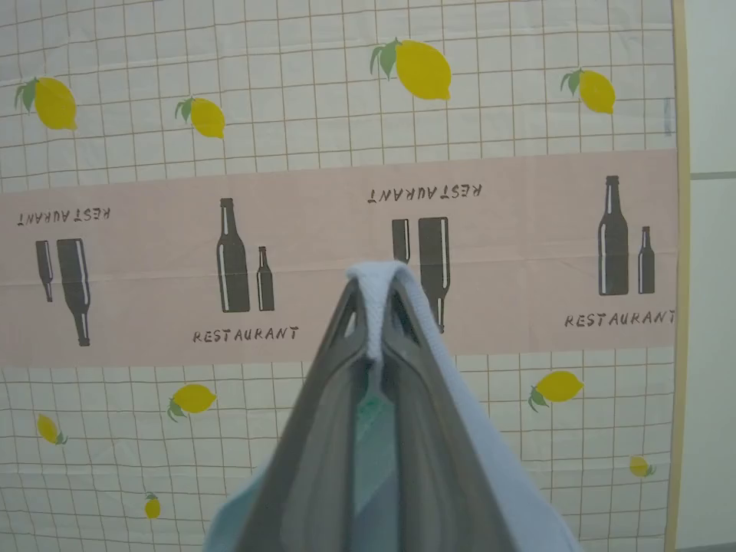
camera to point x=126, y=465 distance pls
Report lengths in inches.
It's roughly 24.7 inches from the lens.

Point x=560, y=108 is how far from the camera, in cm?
It's 54.0 centimeters away.

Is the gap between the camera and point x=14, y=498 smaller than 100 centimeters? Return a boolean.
True

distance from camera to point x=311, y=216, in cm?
Maybe 56.6 centimeters.

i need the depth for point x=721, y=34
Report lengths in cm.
I'd estimate 52.2 centimeters.

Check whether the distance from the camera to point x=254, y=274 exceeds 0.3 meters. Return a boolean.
True

